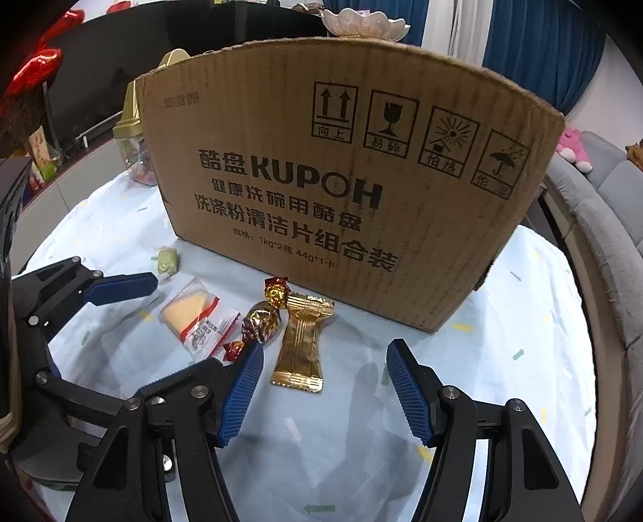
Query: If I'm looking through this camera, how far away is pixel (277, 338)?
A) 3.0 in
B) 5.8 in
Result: B
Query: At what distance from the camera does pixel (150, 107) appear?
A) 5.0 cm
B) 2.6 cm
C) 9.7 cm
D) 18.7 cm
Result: C
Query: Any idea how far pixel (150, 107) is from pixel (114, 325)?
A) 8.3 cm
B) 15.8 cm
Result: B
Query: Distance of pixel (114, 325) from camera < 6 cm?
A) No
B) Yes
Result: A
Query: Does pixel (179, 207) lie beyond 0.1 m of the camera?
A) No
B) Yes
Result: B
